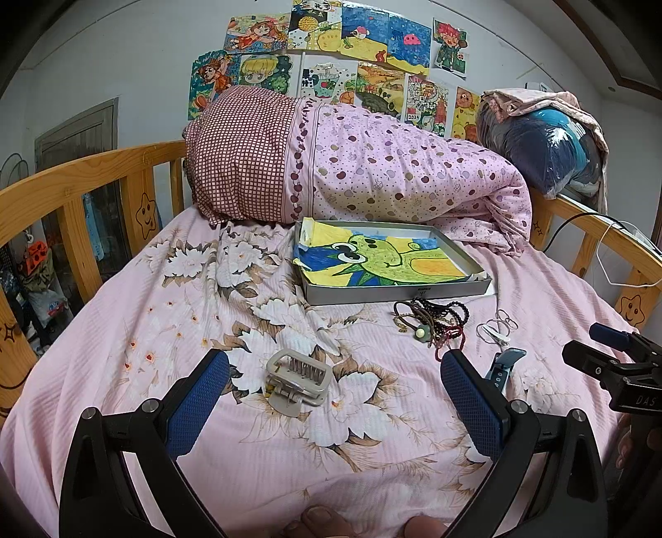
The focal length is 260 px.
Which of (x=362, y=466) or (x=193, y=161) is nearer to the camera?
(x=362, y=466)

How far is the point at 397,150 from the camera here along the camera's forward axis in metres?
0.53

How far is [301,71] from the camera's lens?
35.36 inches

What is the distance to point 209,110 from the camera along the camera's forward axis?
526mm

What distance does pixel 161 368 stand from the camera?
0.22 meters

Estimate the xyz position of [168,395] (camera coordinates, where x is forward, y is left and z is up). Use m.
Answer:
(0.069, 0.058, -0.041)

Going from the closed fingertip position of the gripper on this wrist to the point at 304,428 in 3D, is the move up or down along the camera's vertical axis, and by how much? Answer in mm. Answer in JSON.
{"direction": "down", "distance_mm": 97}

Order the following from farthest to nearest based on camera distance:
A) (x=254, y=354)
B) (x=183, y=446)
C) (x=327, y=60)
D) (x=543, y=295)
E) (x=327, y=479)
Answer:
1. (x=327, y=60)
2. (x=543, y=295)
3. (x=254, y=354)
4. (x=327, y=479)
5. (x=183, y=446)

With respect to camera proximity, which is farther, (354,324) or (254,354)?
(354,324)

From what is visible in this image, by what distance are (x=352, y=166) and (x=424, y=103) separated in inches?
38.83

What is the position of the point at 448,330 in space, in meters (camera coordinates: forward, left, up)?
(0.336, -0.167, -0.074)

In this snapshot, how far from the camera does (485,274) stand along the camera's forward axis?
39.4 centimetres

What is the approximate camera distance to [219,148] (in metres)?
0.49

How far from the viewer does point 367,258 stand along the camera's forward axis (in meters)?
0.50

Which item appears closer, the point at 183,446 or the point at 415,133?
the point at 183,446

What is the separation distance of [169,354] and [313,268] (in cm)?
27.6

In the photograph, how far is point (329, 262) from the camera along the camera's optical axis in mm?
465

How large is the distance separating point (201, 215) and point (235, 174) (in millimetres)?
157

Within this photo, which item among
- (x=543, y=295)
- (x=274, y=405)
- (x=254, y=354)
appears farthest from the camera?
(x=543, y=295)

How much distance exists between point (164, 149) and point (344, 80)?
0.94m

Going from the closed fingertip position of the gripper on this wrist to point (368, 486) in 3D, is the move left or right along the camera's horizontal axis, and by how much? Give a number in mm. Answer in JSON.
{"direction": "right", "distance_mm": 27}

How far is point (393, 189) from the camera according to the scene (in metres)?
0.52

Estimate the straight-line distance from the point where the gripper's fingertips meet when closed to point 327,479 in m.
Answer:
0.12

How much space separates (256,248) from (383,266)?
25.2 cm

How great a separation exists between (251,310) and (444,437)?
0.854 ft

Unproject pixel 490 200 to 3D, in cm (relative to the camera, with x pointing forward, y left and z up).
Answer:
(58.2, -43.8, 21.6)

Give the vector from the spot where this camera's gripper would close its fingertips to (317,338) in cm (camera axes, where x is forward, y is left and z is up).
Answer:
(17.1, 1.7, -3.7)
